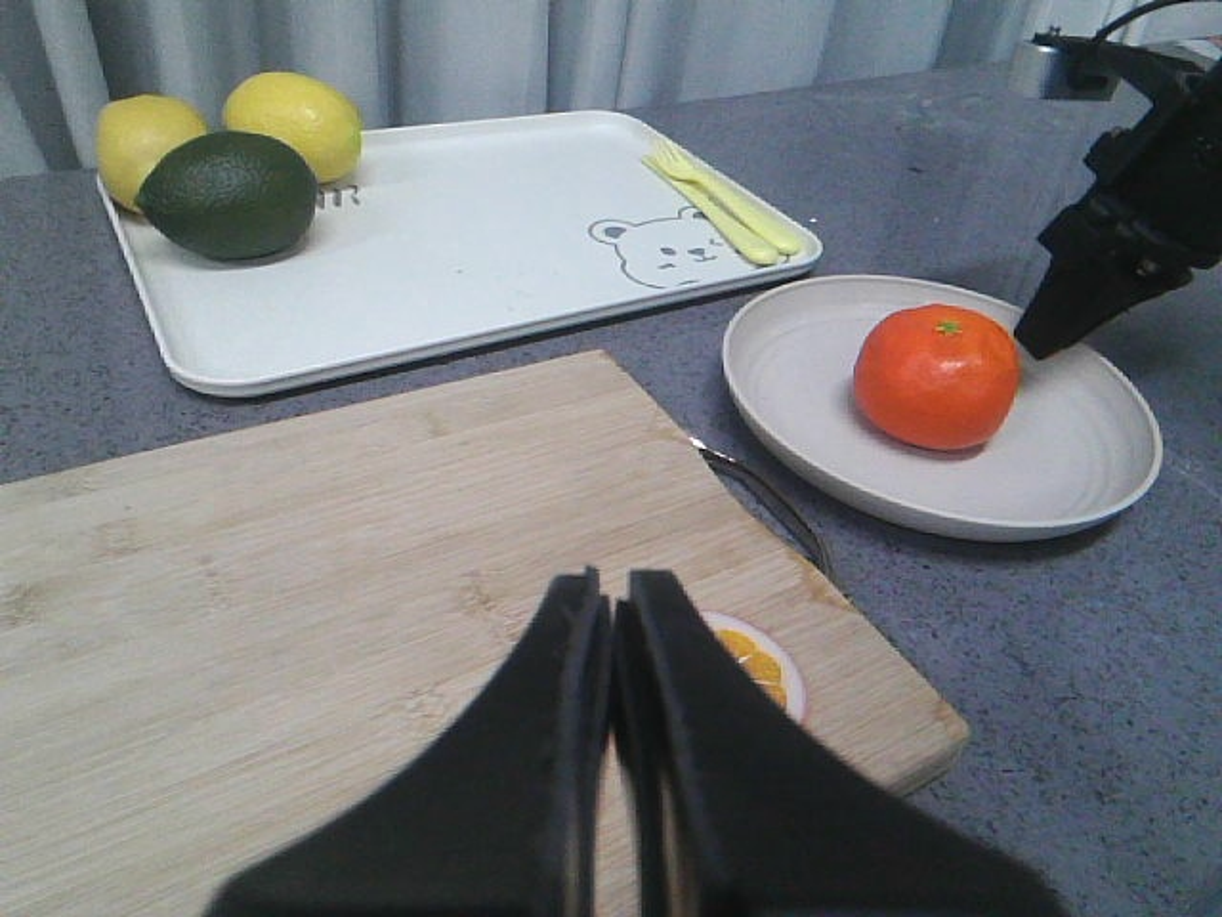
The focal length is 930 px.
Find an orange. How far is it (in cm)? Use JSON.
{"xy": [936, 373], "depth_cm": 40.4}
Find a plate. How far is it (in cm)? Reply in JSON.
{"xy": [1075, 453], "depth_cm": 44.1}
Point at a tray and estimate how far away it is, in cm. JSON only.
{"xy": [472, 234], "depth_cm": 56.8}
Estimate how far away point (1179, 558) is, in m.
0.40
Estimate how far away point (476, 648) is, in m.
0.30
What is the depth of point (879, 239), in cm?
62.8
